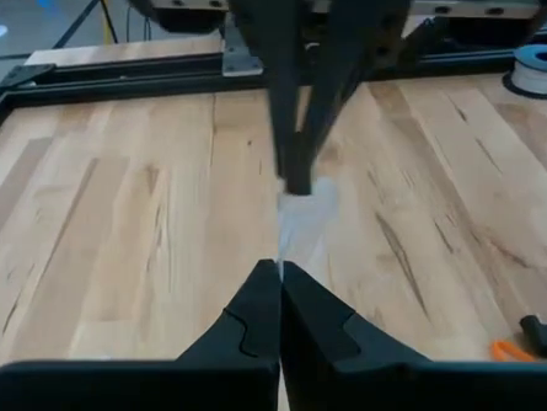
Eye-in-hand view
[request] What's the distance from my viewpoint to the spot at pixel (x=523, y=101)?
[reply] 46.5 cm.
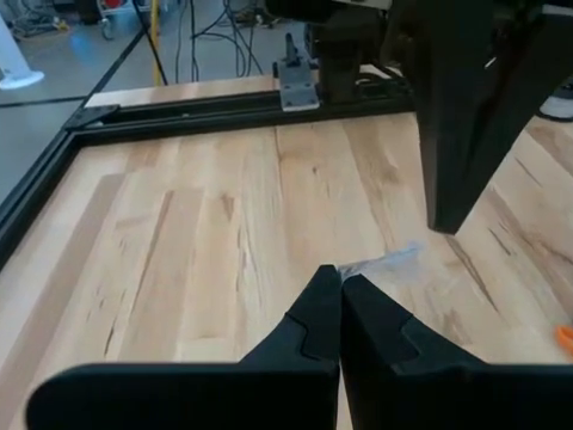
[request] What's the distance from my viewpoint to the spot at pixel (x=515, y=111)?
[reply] 13.2 cm.
